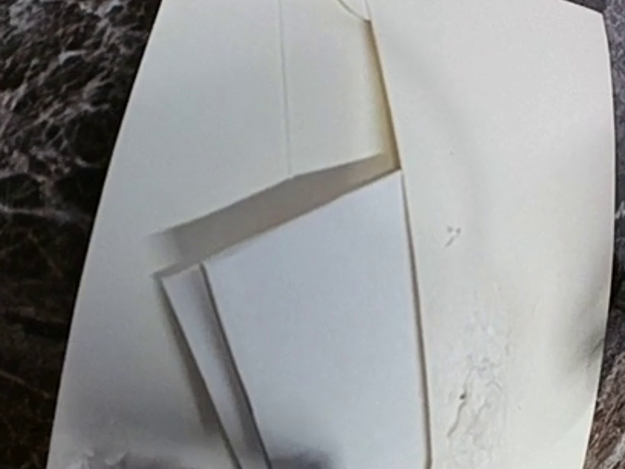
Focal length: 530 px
point x=156, y=217 observed depth - 3 inches
est. distance point x=6, y=115 to point x=156, y=217 - 1 inch
point x=251, y=121 distance from viewpoint - 3 inches
closer to camera (point x=369, y=214 vs point x=511, y=346) - point x=369, y=214
less depth (point x=451, y=312 vs point x=578, y=269) - point x=451, y=312
point x=6, y=115 depth from viewpoint - 3 inches
range point x=251, y=121 to point x=369, y=214 - 1 inch
